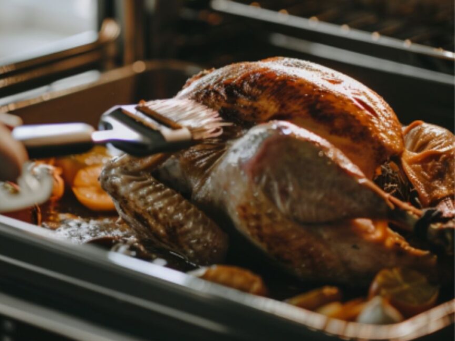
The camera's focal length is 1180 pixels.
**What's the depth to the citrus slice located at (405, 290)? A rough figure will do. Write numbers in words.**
one hundred eight centimetres

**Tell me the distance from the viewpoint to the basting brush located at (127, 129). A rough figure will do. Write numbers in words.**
one hundred thirteen centimetres

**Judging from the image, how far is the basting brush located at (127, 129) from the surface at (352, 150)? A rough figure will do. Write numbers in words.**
twenty-four centimetres

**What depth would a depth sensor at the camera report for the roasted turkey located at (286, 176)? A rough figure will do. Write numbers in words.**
one hundred thirteen centimetres

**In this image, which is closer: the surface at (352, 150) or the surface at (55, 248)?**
the surface at (55, 248)

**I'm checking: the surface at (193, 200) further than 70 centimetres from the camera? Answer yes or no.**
yes

